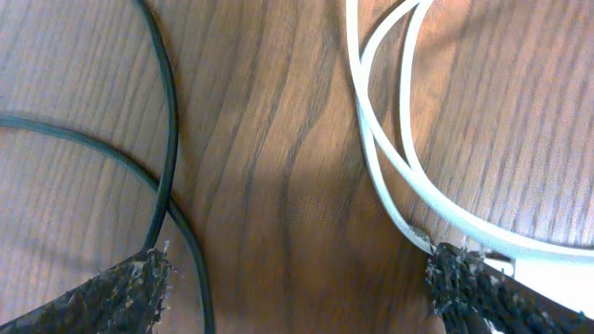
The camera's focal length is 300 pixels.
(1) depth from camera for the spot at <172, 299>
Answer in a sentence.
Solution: The depth is 11.2 cm.
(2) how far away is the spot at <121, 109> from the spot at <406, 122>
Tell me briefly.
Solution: Straight line: 11.0 cm.
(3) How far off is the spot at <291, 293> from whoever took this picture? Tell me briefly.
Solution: 10.3 cm or so.
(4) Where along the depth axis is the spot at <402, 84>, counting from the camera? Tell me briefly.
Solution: Somewhere near 9.9 cm.
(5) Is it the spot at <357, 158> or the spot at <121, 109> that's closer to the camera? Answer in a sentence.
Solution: The nearer one is the spot at <357, 158>.
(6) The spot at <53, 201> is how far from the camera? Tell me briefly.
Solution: 12.6 cm.
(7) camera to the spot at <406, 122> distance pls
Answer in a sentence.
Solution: I'd estimate 9.8 cm.
